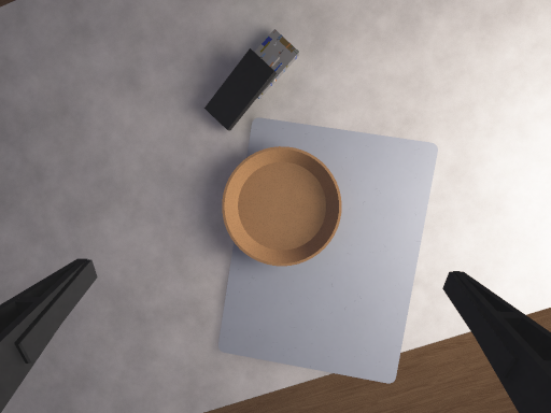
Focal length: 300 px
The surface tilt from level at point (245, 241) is 45 degrees.
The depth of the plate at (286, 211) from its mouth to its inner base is 17mm.
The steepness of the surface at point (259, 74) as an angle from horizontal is 11 degrees.
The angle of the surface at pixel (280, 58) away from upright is 90 degrees.
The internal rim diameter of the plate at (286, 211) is 162mm.
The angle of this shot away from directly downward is 4 degrees.
